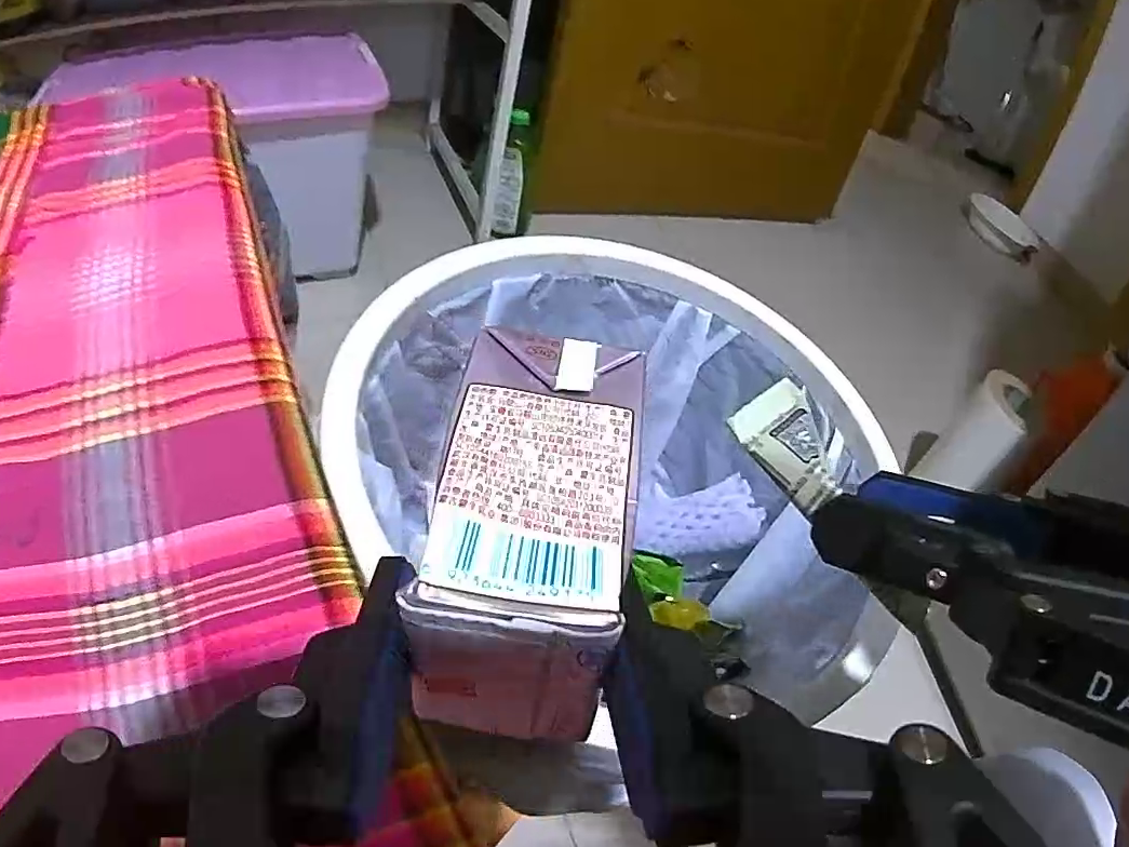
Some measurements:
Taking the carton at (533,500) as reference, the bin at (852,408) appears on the right side in the photo.
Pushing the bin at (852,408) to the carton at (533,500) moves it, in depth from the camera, closer
